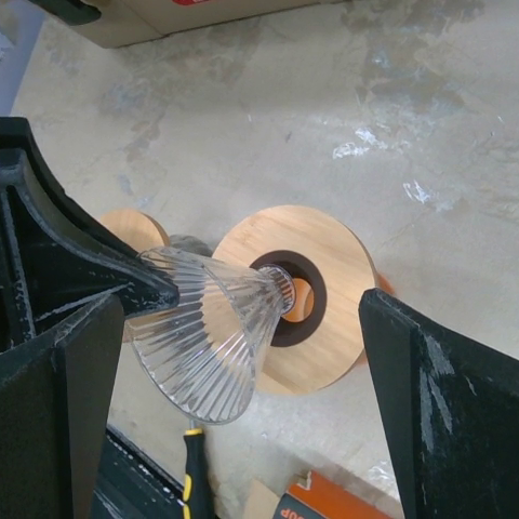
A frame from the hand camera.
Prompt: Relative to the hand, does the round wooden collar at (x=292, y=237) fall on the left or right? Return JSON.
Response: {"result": "right"}

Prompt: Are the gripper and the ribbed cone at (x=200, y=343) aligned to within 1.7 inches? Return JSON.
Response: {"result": false}

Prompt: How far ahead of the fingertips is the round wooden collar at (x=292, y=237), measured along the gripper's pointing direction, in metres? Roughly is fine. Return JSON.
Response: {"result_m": 0.13}

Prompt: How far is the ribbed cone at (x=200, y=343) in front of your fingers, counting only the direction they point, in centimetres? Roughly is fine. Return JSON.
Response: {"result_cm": 7}

